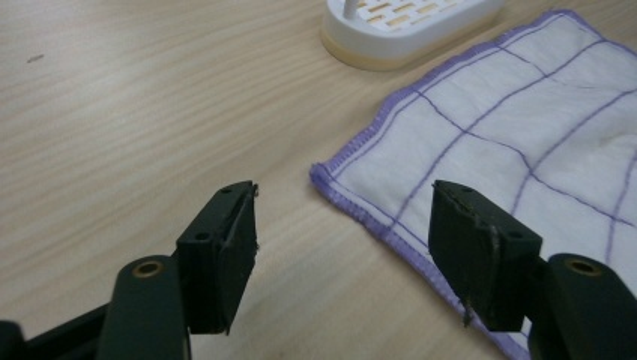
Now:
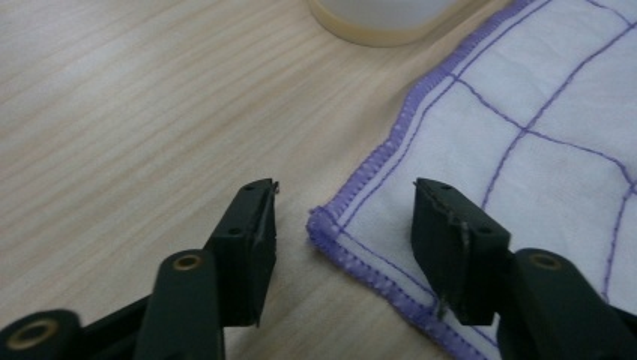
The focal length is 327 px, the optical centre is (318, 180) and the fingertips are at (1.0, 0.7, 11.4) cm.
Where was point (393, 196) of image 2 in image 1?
[371, 162]
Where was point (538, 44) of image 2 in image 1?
[480, 79]
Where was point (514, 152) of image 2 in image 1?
[456, 144]
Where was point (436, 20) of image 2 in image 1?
[410, 56]
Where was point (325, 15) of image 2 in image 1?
[331, 45]
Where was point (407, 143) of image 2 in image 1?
[383, 131]
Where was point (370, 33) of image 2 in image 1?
[362, 60]
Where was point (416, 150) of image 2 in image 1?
[389, 136]
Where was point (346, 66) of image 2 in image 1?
[343, 80]
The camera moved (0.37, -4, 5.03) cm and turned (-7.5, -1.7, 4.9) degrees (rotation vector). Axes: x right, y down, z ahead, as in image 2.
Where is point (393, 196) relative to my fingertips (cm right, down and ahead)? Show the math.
Match in image 1: (371, 162)
Lens distortion: small
Corrected for the turn = (371, 162) rotated by (7.5, 1.7, -4.9) degrees = (378, 113)
Parallax in y = 113 - 196 = -83 px
Pixels from centre = 113 - 180 = -67 px
Depth = (focal length · move down - pixels from centre · move ahead) / parallax = (327 · (-4) - (-67) · 5.03) / (-83) = (-1308 - (-337.01)) / (-83) = -970.99 / (-83) = 11.7 cm
Right of the camera = (x - centre x) · depth / focal length = (393 - 318) · 11.7 / 327 = 2.7 cm
Down from the camera = (y - centre y) · depth / focal length = (196 - 180) · 11.7 / 327 = 0.6 cm
From the fingertips = (right, down, depth) - fingertips = (2.7, 0.6, 11.7) - (1.0, 0.7, 11.4) = (1.7, -0.1, 0.3) cm
Between the fingers? yes
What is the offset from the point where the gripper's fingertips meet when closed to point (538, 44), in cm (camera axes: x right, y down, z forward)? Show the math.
Match in image 1: (480, 79)
Lens distortion: small
Corrected for the turn = (480, 79) rotated by (7.5, 1.7, -4.9) degrees = (490, 13)
Parallax in x = 490 - 538 = -48 px
Pixels from centre = 490 - 318 = 172 px
Depth = (focal length · move right - pixels from centre · move ahead) / parallax = (327 · 0.37 - 172 · 5.03) / (-48) = (120.99 - 865.16) / (-48) = -744.17 / (-48) = 15.5 cm
Right of the camera = (x - centre x) · depth / focal length = (538 - 318) · 15.5 / 327 = 10.4 cm
Down from the camera = (y - centre y) · depth / focal length = (44 - 180) · 15.5 / 327 = -6.4 cm
From the fingertips = (right, down, depth) - fingertips = (10.4, -6.4, 15.5) - (1.0, 0.7, 11.4) = (9.4, -7.1, 4.1) cm
Between the fingers? no
